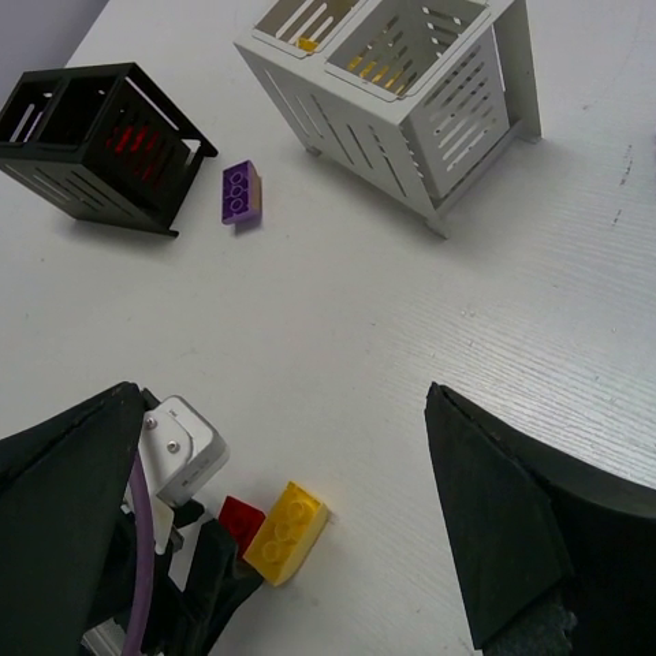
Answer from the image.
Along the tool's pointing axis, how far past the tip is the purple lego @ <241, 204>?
13.2 inches
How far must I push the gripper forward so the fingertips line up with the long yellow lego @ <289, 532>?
1.8 inches
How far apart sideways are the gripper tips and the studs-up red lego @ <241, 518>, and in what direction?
left 1.6 inches
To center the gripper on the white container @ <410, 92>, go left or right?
right
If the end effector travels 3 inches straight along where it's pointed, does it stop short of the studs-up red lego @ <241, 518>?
no
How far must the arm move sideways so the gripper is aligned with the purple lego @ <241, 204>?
left 2.3 inches
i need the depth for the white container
12.3 inches
